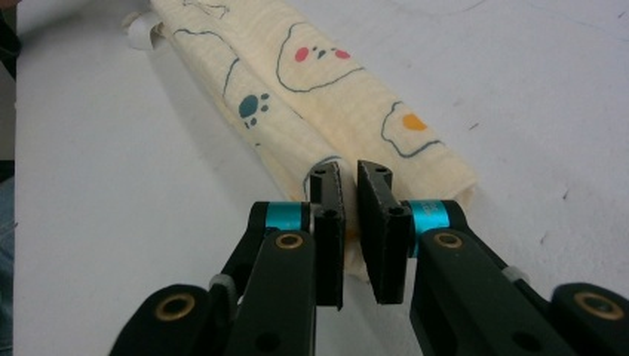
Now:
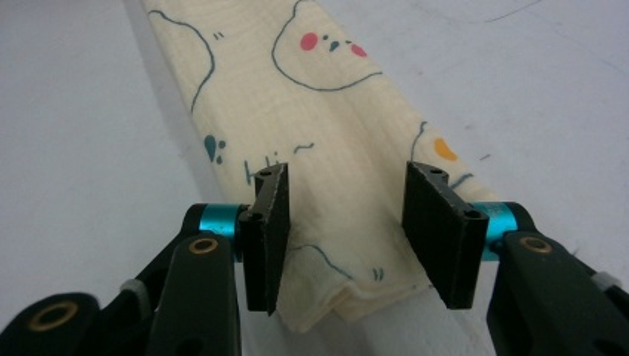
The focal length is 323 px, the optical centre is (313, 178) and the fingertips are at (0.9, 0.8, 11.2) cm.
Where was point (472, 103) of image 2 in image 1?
[458, 82]
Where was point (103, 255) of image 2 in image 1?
[164, 259]
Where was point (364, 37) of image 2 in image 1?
[356, 45]
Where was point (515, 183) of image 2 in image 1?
[503, 143]
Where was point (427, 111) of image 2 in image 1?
[416, 97]
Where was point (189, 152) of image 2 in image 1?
[221, 165]
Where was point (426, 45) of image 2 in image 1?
[412, 41]
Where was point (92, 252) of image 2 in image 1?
[156, 258]
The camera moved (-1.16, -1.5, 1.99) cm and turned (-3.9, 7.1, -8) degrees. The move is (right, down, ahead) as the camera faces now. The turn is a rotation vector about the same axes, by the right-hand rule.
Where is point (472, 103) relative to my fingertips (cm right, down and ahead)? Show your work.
In image 1: (458, 82)
Lens distortion: small
With the camera's turn undone = (458, 82) rotated by (3.9, -7.1, 8) degrees = (428, 81)
Shift in x = 428 - 472 = -44 px
Pixels from centre = 428 - 313 = 115 px
Depth = (focal length * move right - pixels from centre * move ahead) / shift = (323 * (-1.16) - 115 * 1.99) / (-44) = (-374.68 - 228.85) / (-44) = -603.53 / (-44) = 13.7 cm
Right of the camera = (x - centre x) * depth / focal length = (472 - 313) * 13.7 / 323 = 6.7 cm
Down from the camera = (y - centre y) * depth / focal length = (103 - 178) * 13.7 / 323 = -3.2 cm
From the fingertips = (right, down, depth) - fingertips = (6.7, -3.2, 13.7) - (0.9, 0.8, 11.2) = (5.8, -4.0, 2.5) cm
If I closed now, would that point be between the fingertips? no
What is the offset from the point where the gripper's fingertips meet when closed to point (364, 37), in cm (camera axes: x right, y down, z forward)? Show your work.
In image 1: (356, 45)
Lens distortion: small
With the camera's turn undone = (356, 45) rotated by (3.9, -7.1, 8) degrees = (336, 25)
Shift in x = 336 - 364 = -28 px
Pixels from centre = 336 - 313 = 23 px
Depth = (focal length * move right - pixels from centre * move ahead) / shift = (323 * (-1.16) - 23 * 1.99) / (-28) = (-374.68 - 45.77) / (-28) = -420.45 / (-28) = 15.0 cm
Right of the camera = (x - centre x) * depth / focal length = (364 - 313) * 15.0 / 323 = 2.4 cm
Down from the camera = (y - centre y) * depth / focal length = (37 - 178) * 15.0 / 323 = -6.5 cm
From the fingertips = (right, down, depth) - fingertips = (2.4, -6.5, 15.0) - (0.9, 0.8, 11.2) = (1.5, -7.3, 3.8) cm
If I closed now, would that point be between the fingertips? no
